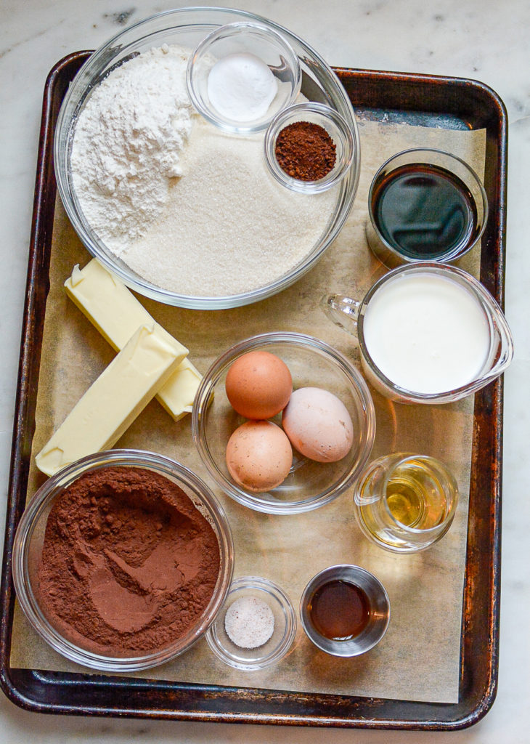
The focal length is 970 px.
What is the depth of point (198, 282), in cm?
63.0
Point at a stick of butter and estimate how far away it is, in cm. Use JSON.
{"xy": [124, 323], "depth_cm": 62.9}
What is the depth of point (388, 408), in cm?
64.5
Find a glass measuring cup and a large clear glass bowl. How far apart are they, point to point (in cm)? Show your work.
Glass measuring cup: at (426, 333), depth ≈ 61.1 cm
Large clear glass bowl: at (189, 36), depth ≈ 66.1 cm
Difference across the image ≈ 25.4 cm
Depth difference = 66.1 - 61.1 = 5.0 cm
Total distance = sqrt(difference across the image^2 + depth difference^2) = sqrt(25.4^2 + 5.0^2) = 25.9 cm
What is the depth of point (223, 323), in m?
0.647
